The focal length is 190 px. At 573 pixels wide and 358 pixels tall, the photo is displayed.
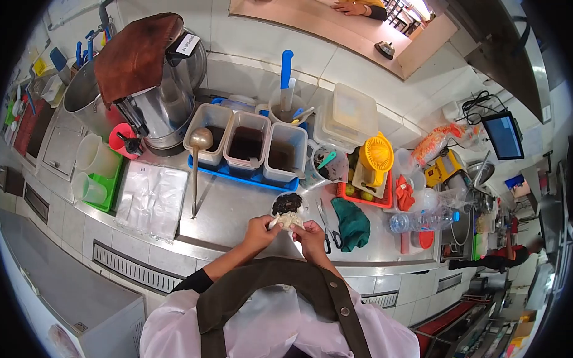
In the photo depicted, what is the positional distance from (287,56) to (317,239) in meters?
0.490

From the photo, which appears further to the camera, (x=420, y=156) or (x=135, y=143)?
(x=420, y=156)

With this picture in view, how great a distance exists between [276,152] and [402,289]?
6.564 ft

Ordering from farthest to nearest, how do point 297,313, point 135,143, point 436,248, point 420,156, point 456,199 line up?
point 436,248, point 420,156, point 456,199, point 135,143, point 297,313

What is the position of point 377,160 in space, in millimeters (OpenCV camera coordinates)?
(308, -63, 600)

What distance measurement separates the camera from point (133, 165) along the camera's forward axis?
51.4 cm

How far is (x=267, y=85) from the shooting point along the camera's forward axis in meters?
0.619

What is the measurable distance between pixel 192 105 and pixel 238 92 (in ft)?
0.893

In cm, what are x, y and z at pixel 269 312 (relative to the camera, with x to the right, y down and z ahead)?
(-2.2, 17.6, 20.8)

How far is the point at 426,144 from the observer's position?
66.4 cm

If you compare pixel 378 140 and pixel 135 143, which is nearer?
pixel 135 143

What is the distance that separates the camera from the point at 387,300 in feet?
4.926

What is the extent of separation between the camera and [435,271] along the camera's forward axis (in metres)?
1.755

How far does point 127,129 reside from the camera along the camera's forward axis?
1.507ft

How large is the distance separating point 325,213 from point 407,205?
0.347m

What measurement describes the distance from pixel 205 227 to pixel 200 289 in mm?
258

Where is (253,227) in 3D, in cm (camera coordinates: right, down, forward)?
(-7.9, 11.4, 44.4)

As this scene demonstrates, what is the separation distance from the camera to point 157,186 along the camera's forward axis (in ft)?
1.738

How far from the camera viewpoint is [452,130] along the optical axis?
571mm

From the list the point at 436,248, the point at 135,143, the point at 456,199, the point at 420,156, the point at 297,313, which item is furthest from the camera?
the point at 436,248

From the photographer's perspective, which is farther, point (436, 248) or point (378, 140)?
point (436, 248)

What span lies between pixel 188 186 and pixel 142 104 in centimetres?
29.7

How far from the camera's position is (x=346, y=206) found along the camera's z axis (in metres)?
0.682
